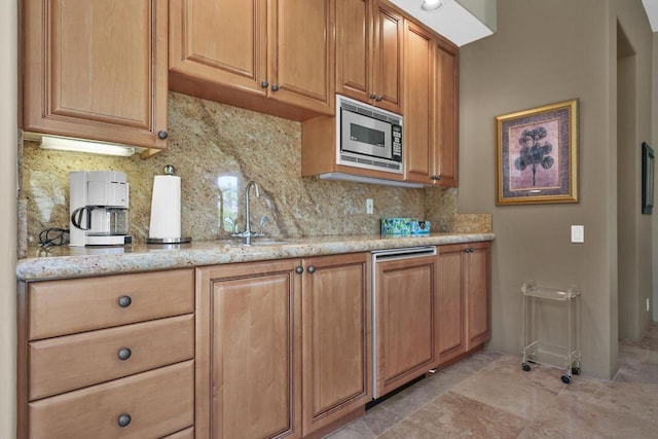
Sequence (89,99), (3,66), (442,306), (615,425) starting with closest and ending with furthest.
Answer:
(3,66) → (89,99) → (615,425) → (442,306)

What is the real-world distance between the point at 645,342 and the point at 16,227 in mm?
4391

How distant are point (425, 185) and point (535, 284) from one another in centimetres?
112

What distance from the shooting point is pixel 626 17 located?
287 centimetres

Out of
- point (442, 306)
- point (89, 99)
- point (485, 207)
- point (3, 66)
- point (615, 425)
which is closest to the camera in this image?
point (3, 66)

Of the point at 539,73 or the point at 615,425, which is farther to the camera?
the point at 539,73

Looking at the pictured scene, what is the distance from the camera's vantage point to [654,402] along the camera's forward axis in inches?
83.7

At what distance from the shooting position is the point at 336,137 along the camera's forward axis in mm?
2250

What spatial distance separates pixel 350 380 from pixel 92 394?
1.15 metres

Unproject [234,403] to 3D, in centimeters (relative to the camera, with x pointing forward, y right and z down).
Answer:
(141, -36, 71)

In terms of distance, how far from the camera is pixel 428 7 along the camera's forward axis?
2.50 metres

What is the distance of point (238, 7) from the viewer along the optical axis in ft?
5.75

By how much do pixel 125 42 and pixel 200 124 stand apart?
2.03ft

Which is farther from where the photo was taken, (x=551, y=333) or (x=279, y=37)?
(x=551, y=333)

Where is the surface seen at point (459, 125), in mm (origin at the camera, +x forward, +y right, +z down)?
(3172, 1126, -810)

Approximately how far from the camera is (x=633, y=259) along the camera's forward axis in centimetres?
327

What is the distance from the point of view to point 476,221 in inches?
120

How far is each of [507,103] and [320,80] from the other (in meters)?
1.65

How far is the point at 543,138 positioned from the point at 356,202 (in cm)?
144

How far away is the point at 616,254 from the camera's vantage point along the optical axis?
255 centimetres

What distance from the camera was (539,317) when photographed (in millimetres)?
2738

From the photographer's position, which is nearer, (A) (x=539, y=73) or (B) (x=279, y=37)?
(B) (x=279, y=37)

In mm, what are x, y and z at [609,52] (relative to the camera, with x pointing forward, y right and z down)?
(2439, 1865, -1109)
